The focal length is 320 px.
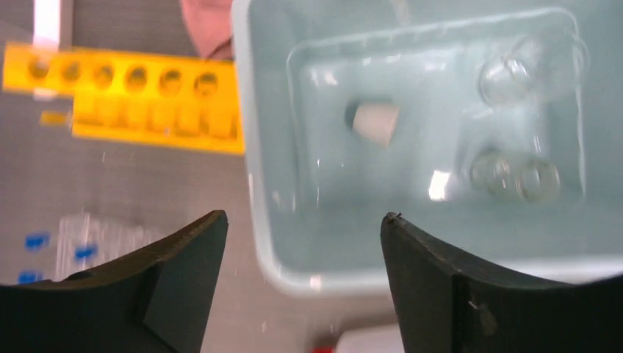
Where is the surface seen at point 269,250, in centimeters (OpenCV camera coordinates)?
(-2.5, 4.6, 21.0)

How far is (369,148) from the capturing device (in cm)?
33.8

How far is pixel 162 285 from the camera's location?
8.5 centimetres

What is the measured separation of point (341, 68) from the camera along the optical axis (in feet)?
1.087

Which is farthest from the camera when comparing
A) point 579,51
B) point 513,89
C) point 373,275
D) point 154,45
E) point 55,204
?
point 55,204

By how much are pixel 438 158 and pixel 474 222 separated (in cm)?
7.4

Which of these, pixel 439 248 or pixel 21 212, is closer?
pixel 439 248

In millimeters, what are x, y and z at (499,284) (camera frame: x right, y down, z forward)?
(38, 21, 63)

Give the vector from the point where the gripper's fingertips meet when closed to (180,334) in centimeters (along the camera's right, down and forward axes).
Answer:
(-3.6, 2.9, -5.2)

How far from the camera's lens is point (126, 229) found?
1.249 feet

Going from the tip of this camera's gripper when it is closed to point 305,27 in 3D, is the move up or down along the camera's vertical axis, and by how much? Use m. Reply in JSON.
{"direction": "up", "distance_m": 0.143}

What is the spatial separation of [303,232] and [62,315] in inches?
9.95

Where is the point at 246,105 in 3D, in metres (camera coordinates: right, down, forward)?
(-0.040, -0.049, 0.208)

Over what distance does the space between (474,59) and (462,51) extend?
0.58 inches

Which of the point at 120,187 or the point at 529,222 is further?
the point at 120,187

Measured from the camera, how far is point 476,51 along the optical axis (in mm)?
316

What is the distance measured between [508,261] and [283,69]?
23.4cm

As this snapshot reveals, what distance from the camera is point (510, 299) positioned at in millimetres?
54

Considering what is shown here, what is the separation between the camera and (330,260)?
23.5 centimetres

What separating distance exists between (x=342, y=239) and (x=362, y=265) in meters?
0.077

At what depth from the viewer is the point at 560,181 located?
298 millimetres

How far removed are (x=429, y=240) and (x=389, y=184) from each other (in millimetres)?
239

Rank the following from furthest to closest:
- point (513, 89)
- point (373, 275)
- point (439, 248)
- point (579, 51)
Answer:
point (513, 89) → point (579, 51) → point (373, 275) → point (439, 248)

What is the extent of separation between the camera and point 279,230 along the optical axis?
233 mm

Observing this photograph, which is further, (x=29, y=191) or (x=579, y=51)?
(x=29, y=191)

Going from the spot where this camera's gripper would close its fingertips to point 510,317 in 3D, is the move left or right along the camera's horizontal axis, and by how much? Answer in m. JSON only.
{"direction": "right", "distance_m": 0.038}

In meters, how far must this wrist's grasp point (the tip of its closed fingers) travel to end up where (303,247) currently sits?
0.121
